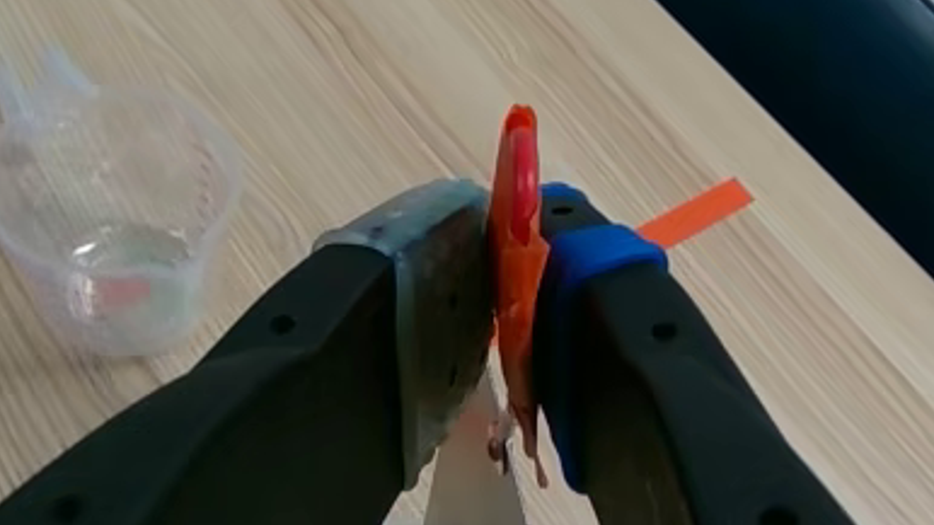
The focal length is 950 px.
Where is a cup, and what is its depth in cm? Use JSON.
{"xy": [105, 187], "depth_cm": 45.4}
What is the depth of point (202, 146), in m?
0.401
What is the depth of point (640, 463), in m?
0.082
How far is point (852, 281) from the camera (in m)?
0.550
